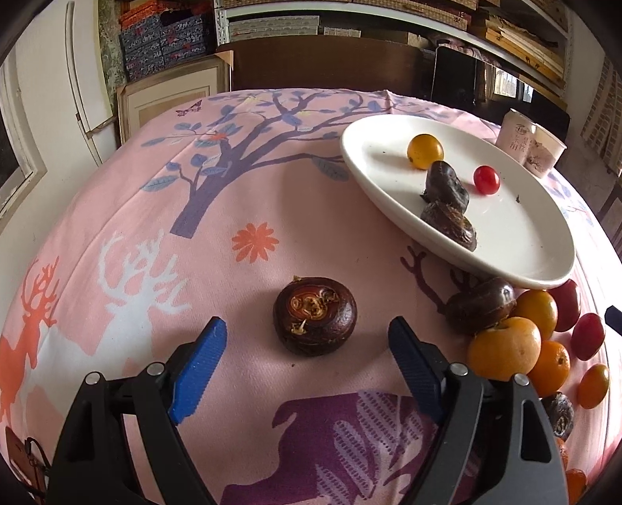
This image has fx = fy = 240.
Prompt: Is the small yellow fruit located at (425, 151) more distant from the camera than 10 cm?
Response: yes

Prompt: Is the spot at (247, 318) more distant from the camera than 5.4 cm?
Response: yes

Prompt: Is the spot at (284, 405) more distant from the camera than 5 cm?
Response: yes

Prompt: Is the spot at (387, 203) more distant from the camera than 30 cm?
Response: no

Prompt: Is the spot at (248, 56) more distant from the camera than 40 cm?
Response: yes

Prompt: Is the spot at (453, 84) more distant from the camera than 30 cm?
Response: yes

